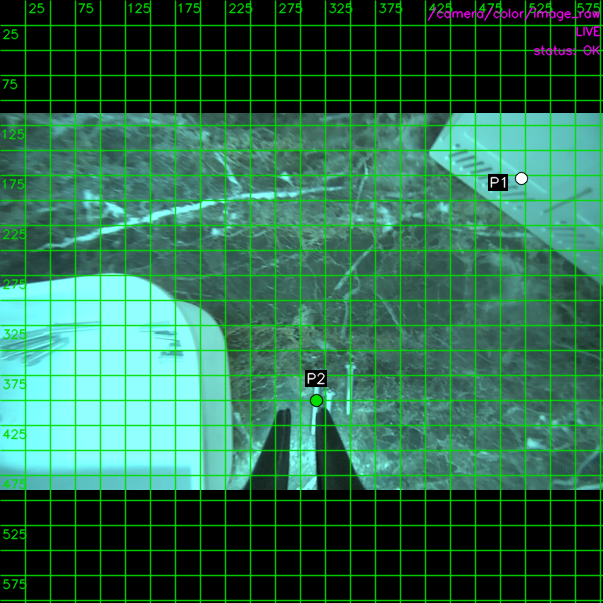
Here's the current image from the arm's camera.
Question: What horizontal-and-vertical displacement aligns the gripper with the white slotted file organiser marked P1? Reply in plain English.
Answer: It needs 138 mm right and 94 mm up.

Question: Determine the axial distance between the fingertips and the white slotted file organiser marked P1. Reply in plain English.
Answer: 89 mm from the fingertips.

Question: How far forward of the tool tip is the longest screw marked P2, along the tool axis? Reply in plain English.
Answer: 47 mm.

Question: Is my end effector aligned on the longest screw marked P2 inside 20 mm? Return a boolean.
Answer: false

